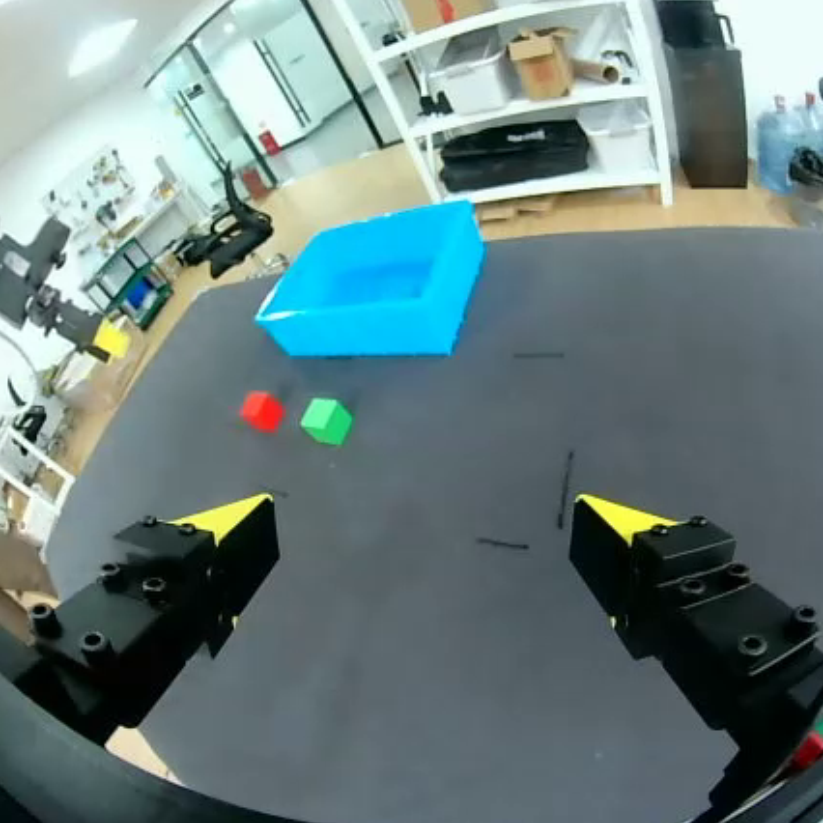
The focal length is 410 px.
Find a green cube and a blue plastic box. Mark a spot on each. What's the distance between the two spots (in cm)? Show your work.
Green cube: at (325, 422), depth ≈ 35.1 cm
Blue plastic box: at (379, 286), depth ≈ 50.7 cm
Offset across the image ≈ 15.0 cm
Depth offset = 50.7 − 35.1 = 15.6 cm
Straight-line distance = √(offset across the image² + depth offset²) = √(15.0² + 15.6²) = 21.6 cm
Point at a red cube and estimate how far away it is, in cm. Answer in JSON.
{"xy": [259, 412], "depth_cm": 40.0}
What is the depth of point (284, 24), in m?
2.567
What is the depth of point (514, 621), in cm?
21.4
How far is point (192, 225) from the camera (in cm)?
362.7
